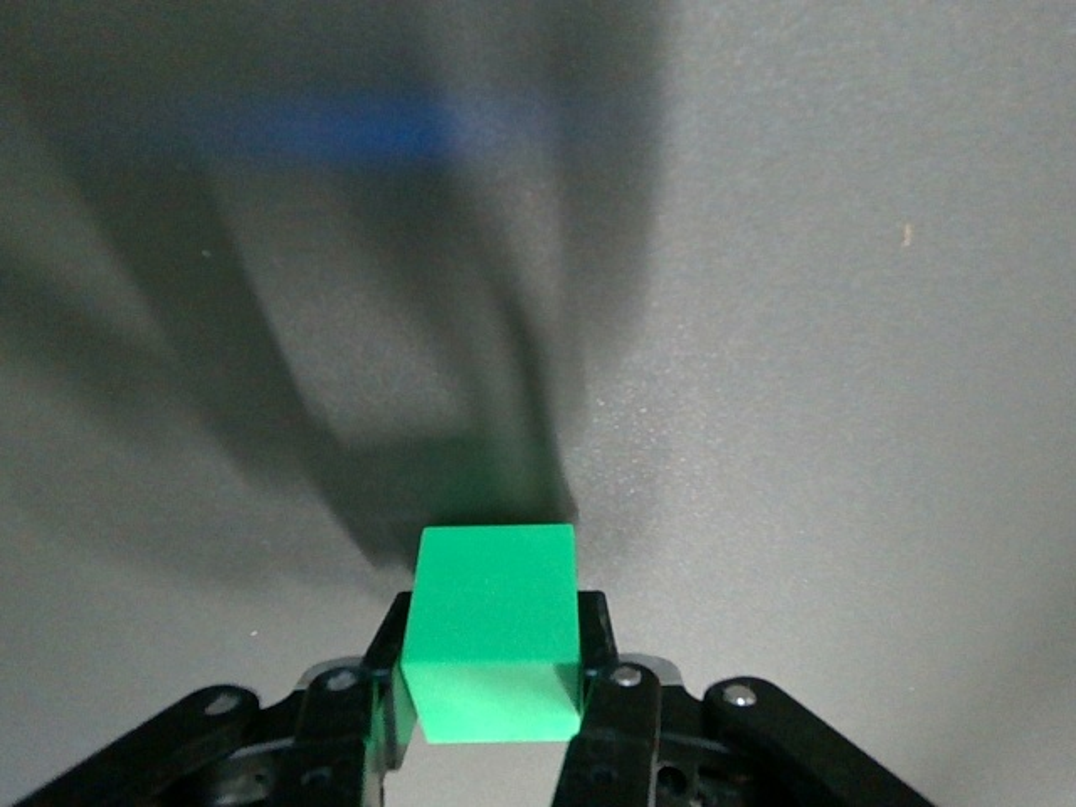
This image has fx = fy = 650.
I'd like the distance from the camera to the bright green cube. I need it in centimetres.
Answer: 12.8 centimeters
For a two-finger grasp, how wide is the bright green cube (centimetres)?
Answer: 3.4 centimeters
